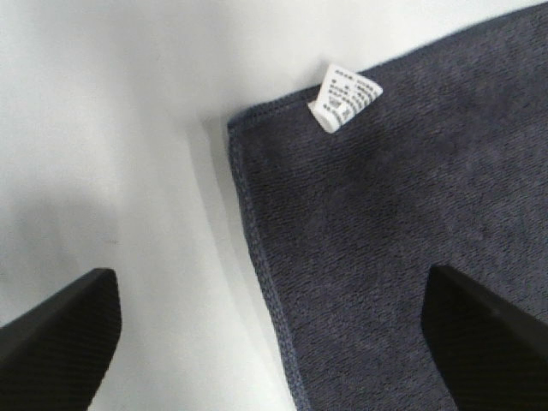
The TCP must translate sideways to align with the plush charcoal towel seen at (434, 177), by 7 centimetres to the right.
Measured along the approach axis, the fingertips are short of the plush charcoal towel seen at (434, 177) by 6 centimetres.
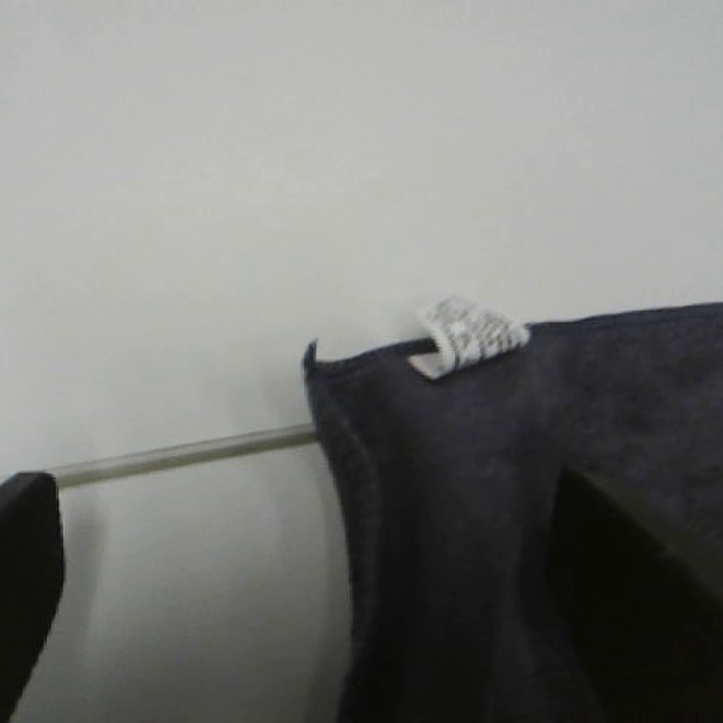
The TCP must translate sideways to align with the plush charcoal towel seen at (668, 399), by 9 centimetres to the right.
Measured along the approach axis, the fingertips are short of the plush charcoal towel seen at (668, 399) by 7 centimetres.
